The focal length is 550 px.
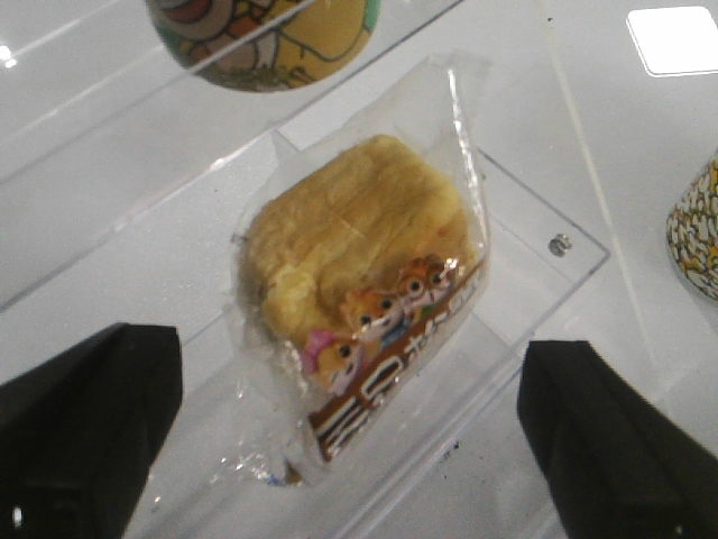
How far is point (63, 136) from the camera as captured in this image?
39.8cm

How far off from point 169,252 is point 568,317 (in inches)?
9.78

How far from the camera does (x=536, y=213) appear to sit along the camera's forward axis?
36.4 centimetres

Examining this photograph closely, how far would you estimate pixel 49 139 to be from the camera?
396 mm

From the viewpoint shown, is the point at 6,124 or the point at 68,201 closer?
the point at 68,201

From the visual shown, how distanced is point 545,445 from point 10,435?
0.083 m

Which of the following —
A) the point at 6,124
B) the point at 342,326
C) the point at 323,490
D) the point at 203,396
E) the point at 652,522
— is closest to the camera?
the point at 652,522

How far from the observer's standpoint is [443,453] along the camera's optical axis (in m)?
0.293

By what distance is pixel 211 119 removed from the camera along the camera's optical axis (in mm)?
401

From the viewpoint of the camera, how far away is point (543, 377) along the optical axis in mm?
99

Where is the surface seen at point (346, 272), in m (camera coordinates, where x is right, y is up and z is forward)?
(-0.003, -0.007, 0.139)

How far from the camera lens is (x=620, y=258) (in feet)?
1.137

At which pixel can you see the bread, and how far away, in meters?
(359, 292), 0.135 meters

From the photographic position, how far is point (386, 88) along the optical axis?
0.419 m

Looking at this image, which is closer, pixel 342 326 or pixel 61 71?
pixel 342 326

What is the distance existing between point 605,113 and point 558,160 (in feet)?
0.186

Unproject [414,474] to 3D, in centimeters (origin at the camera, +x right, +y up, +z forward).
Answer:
(2.8, -12.0, 28.8)

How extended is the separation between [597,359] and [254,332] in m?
0.088
